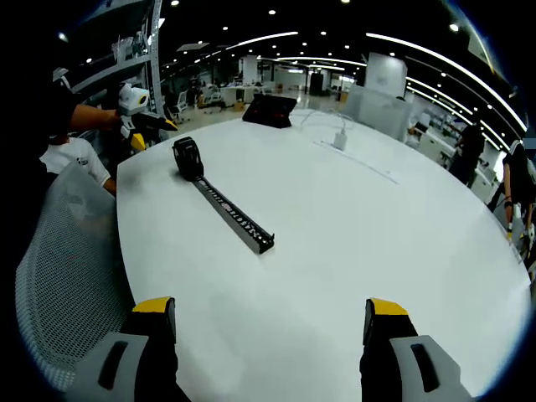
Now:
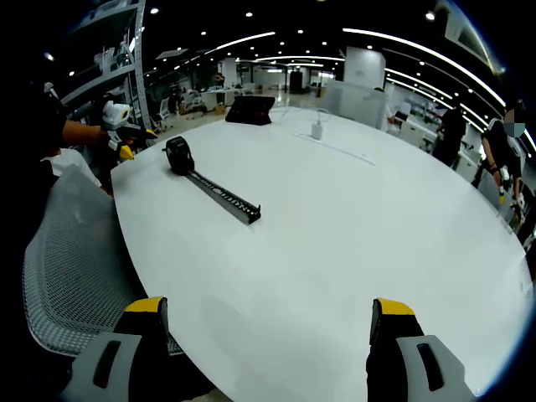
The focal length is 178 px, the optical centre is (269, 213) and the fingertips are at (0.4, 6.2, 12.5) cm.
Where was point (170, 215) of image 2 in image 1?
[172, 229]
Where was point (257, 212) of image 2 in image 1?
[270, 241]
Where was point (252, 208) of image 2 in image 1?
[265, 235]
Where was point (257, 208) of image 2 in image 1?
[270, 237]
